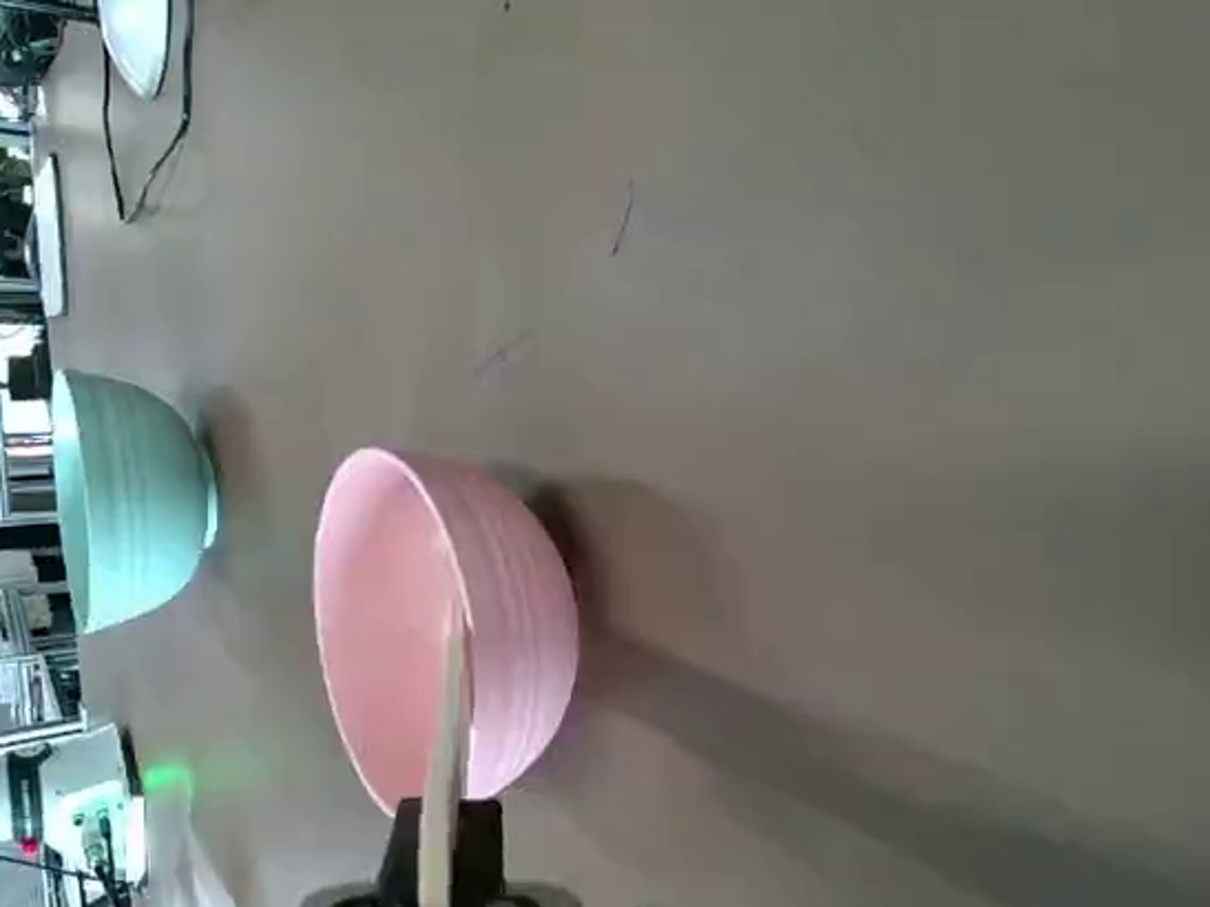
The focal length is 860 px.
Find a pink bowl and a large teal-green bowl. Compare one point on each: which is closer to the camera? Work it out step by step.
Pink bowl: pixel (489, 554), depth ≈ 23.3 cm
Large teal-green bowl: pixel (136, 485), depth ≈ 57.7 cm
Compare the depths: 23.3 < 57.7
Closer to the camera: pink bowl
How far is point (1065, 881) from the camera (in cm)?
15.7
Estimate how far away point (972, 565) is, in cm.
16.7
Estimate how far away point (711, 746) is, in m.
0.232
